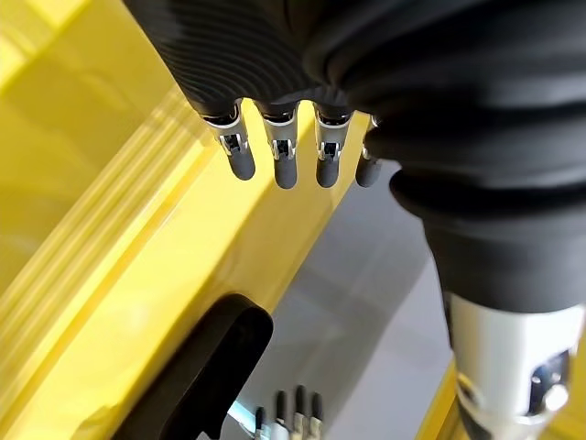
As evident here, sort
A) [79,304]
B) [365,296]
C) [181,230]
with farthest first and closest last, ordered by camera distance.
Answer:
[365,296] → [181,230] → [79,304]

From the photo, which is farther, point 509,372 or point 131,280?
point 131,280

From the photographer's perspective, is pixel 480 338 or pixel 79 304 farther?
pixel 79 304

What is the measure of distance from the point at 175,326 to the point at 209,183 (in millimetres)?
146

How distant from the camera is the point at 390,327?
2.255 ft

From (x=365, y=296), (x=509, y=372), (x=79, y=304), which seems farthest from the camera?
(x=365, y=296)

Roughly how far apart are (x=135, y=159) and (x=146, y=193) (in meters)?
0.022

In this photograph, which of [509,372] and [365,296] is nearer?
[509,372]

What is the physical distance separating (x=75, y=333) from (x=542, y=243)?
24.0 centimetres

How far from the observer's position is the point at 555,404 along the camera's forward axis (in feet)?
0.211

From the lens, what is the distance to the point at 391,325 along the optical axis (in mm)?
688

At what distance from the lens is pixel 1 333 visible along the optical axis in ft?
0.564

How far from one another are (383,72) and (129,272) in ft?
0.674

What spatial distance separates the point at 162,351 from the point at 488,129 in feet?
1.007

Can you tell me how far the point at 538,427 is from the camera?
67 millimetres

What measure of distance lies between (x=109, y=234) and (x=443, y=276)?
191 millimetres

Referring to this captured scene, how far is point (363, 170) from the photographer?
165 millimetres

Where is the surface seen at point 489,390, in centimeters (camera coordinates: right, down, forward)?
(4.4, 3.6, 6.7)

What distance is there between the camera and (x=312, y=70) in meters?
0.065

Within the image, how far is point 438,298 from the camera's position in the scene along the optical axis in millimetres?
693

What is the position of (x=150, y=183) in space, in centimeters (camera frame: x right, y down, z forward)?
(-9.5, -3.4, 18.5)

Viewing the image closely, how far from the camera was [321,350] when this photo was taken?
0.690m

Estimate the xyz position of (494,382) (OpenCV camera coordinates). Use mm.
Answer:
(45, 33, 66)
